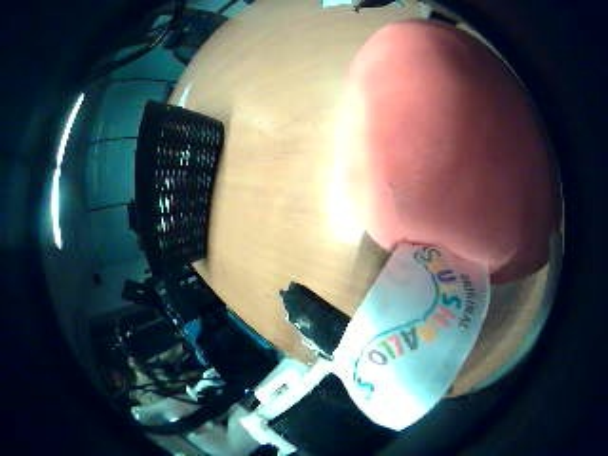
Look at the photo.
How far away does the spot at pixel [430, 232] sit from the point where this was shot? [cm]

The depth is 8.3 centimeters.

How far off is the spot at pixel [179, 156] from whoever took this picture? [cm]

Roughly 15.5 centimeters.

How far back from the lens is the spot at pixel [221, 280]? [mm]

285 millimeters from the camera.

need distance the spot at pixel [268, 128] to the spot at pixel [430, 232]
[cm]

~19.2 centimeters

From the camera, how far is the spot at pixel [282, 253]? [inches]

6.5 inches from the camera.

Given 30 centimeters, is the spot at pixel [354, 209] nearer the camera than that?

yes

